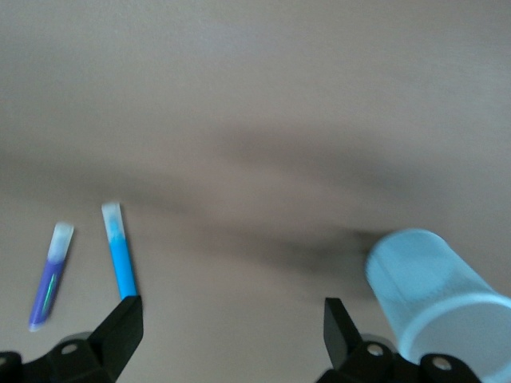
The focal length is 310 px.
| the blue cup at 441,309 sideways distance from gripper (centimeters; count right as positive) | +13.2 |
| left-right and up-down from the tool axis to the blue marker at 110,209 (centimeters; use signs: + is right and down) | (-12.2, -3.1) |
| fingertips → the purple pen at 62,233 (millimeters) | 213 |
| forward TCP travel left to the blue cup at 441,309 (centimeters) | 3.4 |
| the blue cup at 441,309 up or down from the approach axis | down |
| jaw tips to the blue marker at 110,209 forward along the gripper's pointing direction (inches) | 4.8 |
